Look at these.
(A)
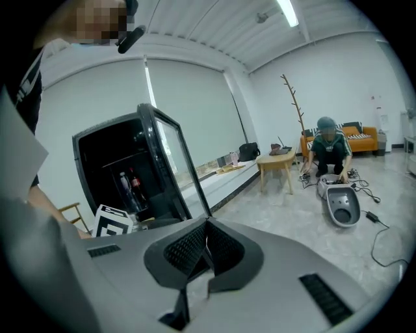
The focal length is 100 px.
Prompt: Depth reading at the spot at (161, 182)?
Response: 0.387m.

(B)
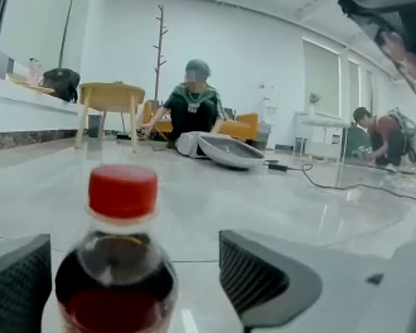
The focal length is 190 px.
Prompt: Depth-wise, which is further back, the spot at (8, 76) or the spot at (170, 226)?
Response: The spot at (8, 76).

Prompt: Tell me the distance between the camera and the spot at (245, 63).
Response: 3.476m.

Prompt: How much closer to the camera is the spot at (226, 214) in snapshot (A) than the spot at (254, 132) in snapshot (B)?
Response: 1.956m.

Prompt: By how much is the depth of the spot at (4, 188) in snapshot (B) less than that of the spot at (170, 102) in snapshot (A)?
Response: 0.874m.

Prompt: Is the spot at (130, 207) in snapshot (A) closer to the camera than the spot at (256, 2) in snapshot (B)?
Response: Yes.

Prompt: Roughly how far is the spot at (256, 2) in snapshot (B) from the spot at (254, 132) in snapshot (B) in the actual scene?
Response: 2.789m.

